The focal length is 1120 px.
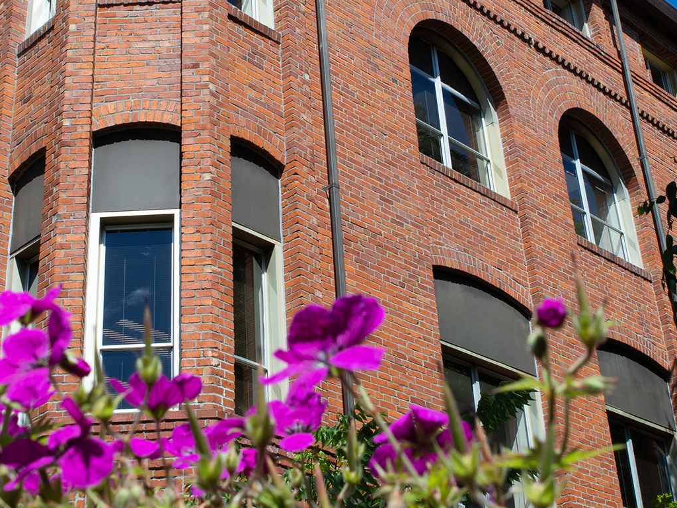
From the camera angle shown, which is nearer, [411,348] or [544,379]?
[544,379]

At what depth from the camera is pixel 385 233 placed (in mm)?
11448

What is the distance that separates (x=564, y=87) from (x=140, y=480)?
14792 mm

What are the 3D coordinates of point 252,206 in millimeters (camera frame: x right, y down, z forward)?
(-807, -458, 10580)

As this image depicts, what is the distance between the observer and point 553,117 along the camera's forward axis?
15128mm

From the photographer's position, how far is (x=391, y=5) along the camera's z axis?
13333mm

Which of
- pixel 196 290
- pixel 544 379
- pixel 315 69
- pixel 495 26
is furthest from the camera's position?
pixel 495 26

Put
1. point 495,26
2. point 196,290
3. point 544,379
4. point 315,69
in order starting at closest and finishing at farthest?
point 544,379
point 196,290
point 315,69
point 495,26

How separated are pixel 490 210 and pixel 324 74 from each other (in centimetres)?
282

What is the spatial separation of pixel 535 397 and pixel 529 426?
3.83 ft

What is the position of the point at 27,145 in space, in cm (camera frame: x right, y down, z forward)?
(-300, -106, 1087)

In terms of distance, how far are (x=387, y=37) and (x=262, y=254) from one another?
370cm

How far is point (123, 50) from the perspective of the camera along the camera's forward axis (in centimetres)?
1078

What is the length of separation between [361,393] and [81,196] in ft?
29.9

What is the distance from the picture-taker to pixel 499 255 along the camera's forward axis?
12.8 m

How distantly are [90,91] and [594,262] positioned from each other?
6943 millimetres

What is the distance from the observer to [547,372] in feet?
3.81

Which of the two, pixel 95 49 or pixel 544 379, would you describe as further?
pixel 95 49

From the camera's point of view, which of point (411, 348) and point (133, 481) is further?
point (411, 348)

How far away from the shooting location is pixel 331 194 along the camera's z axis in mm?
10965

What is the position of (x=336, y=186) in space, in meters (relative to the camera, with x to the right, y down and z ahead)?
(-0.01, -0.68, 10.99)

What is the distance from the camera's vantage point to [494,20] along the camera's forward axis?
14894mm

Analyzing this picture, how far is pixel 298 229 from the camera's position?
10.7 m
